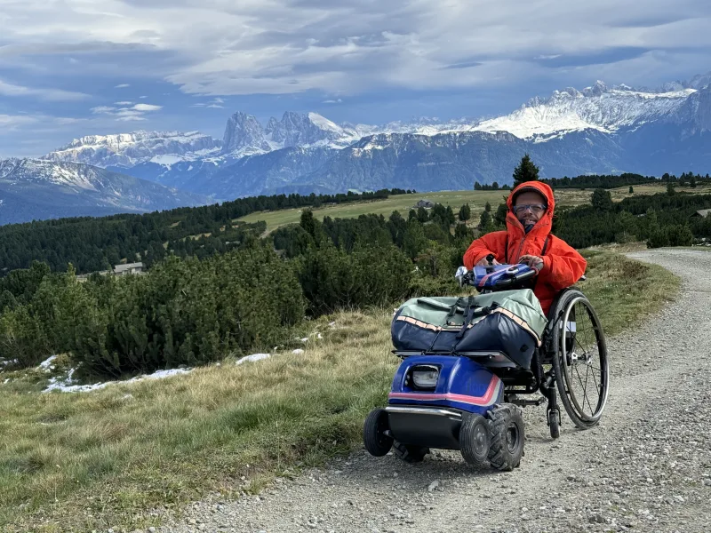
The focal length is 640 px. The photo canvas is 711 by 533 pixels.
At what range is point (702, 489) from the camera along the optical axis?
14.0 feet

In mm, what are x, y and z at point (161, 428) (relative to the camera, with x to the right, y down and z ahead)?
(-2130, 1779, 7055)

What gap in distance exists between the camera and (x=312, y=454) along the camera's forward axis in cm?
579

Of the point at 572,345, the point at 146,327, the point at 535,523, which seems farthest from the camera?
the point at 146,327

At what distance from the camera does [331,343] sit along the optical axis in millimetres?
15094

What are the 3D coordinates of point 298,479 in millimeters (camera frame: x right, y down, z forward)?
(-476, 1766, 5336)

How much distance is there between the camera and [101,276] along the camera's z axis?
107ft

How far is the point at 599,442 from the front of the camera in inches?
219

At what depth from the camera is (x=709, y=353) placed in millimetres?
8906

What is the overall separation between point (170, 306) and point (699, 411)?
13485mm

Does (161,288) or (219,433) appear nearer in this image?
(219,433)

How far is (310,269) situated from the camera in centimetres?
2434

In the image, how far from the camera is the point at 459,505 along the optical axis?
4473 millimetres

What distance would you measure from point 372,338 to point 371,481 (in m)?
9.11

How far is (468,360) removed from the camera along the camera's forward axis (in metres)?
5.02

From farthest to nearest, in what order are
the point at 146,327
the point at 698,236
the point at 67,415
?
the point at 698,236 → the point at 146,327 → the point at 67,415

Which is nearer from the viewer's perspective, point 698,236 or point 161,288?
point 161,288

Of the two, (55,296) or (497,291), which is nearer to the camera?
(497,291)

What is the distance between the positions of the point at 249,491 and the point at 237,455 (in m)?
0.57

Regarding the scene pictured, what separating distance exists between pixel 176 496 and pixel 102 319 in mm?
13874

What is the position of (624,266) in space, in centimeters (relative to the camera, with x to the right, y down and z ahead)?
(935, -2, 2236)

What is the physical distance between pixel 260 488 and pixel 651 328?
888 cm

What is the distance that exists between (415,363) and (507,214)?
2.14 m
